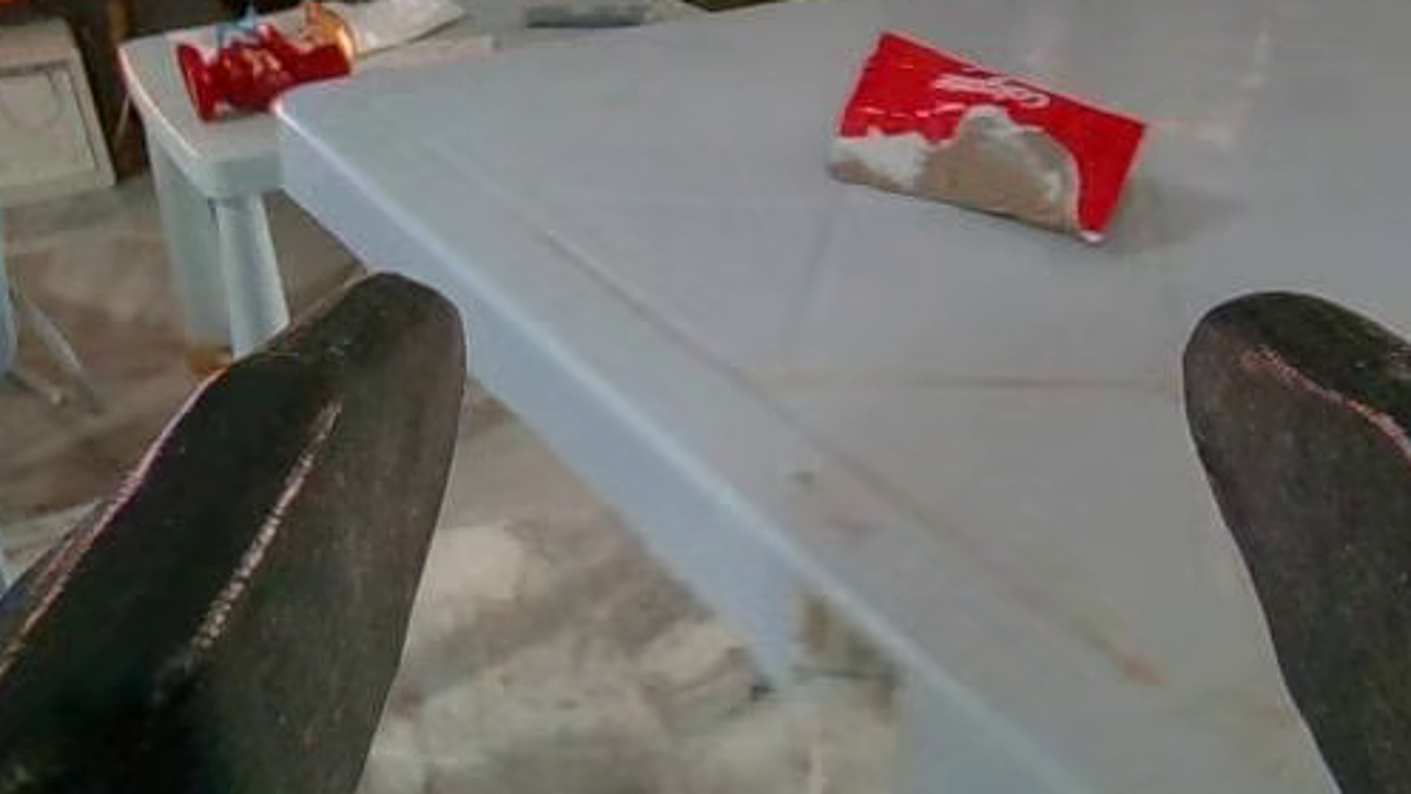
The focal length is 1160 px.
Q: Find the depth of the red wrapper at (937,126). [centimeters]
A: 41.5 centimeters.
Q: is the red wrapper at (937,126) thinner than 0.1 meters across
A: Yep.
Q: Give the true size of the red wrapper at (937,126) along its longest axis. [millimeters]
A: 105 millimeters.
